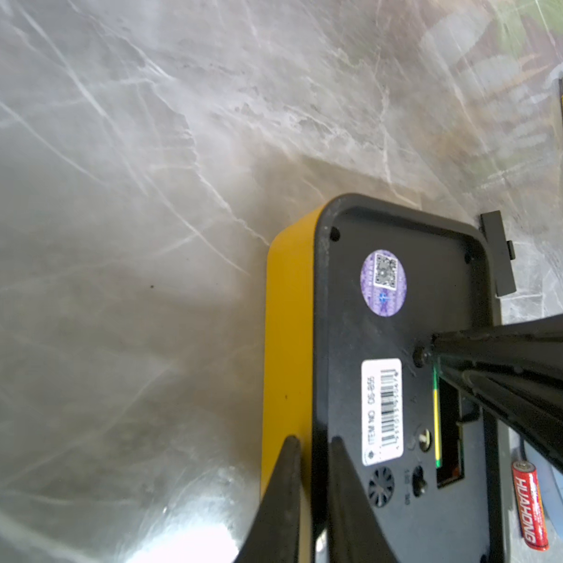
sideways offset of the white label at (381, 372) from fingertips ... 24 mm right.
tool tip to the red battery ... 191 mm.
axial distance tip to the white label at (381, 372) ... 23 mm.
